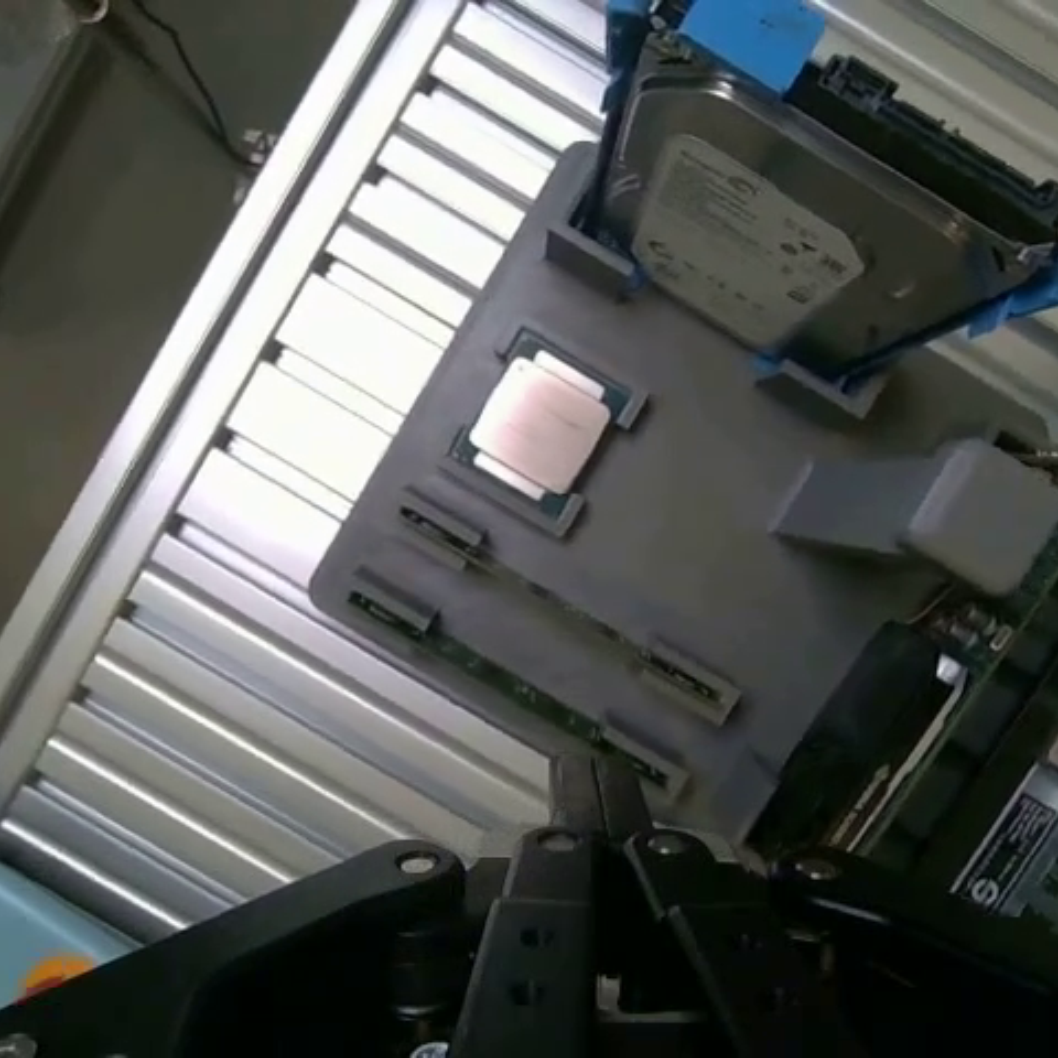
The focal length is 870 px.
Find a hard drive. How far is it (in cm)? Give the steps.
Location: (821, 221)
Opposite edges: (631, 94), (970, 309)
Span in pixels = √((970 − 631)² + (309 − 94)²) = 401 px
Physical span ≈ 9.7 cm
Depth = focal length × physical span ÷ span in pixels = 870 × 9.7 ÷ 401 = 21.0 cm
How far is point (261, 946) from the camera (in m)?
0.09
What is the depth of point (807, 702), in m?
0.33
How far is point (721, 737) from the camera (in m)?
0.34
